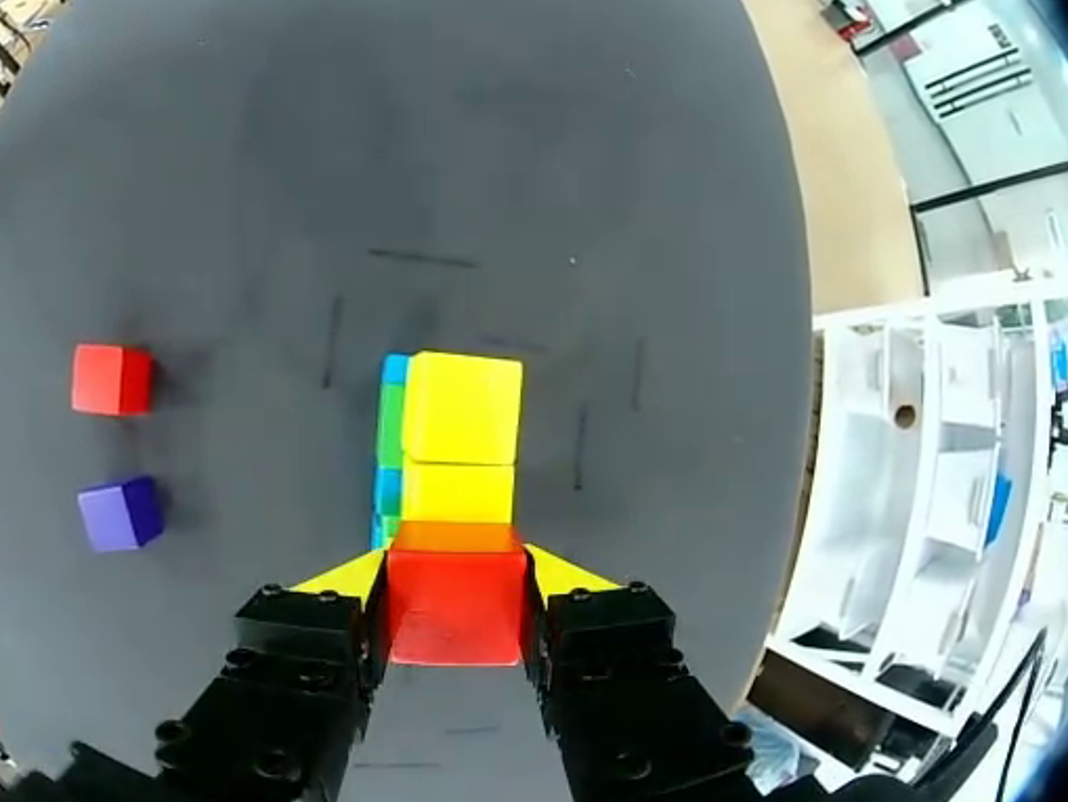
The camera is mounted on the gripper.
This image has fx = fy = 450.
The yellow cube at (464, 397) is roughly thirty-two millimetres across.
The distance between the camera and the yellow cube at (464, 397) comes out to one hundred twenty-one millimetres.
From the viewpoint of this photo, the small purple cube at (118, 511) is one hundred forty-six millimetres away.
